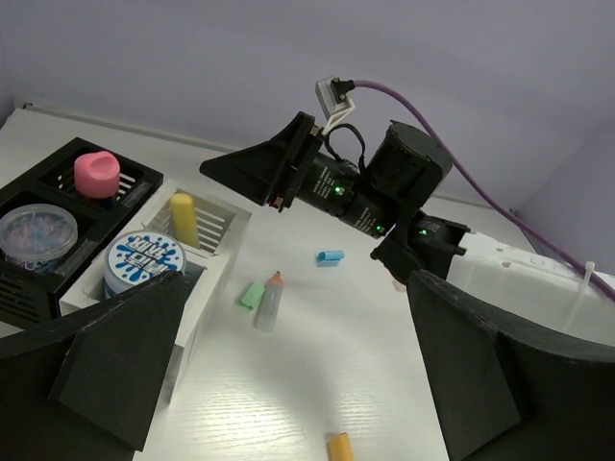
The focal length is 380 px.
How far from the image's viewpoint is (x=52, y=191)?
36.5 centimetres

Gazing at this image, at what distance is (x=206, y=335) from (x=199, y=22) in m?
0.485

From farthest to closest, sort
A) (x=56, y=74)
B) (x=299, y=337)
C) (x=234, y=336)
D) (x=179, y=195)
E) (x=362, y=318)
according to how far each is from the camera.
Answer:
(x=56, y=74)
(x=362, y=318)
(x=299, y=337)
(x=234, y=336)
(x=179, y=195)

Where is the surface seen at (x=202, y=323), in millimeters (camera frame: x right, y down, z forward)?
(-113, 91, 393)

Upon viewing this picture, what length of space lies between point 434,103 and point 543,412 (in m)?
0.787

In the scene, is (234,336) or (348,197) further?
(234,336)

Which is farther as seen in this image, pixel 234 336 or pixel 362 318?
pixel 362 318

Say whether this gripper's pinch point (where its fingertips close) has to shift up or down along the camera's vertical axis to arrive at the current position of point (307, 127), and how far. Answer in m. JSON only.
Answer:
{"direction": "up", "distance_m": 0.119}

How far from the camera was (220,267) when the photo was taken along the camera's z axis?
0.380m

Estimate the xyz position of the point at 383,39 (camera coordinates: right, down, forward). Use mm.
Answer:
(129, -344, 655)

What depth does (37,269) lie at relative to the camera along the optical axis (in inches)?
12.91

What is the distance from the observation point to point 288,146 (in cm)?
36.1

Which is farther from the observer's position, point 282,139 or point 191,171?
point 191,171

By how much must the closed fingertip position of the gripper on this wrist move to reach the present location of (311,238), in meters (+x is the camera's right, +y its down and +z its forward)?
(0.009, -0.012, 0.503)

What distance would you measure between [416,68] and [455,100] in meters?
0.121

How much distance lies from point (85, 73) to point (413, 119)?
616mm

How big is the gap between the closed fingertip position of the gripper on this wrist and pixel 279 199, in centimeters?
24.4

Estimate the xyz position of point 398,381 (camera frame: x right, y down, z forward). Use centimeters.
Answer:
(12.2, 20.1, 51.7)

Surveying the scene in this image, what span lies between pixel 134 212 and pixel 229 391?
0.737 feet

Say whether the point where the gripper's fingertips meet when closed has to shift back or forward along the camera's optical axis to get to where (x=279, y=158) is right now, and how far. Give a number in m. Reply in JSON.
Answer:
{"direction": "forward", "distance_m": 0.220}

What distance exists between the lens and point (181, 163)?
0.663 meters

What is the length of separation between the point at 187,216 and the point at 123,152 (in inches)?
12.22

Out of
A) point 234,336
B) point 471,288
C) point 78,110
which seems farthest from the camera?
point 78,110

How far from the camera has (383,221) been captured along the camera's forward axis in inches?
15.35

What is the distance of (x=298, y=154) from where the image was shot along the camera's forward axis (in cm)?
36.5

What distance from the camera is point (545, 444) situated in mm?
68

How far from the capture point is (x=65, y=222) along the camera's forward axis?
0.348 meters
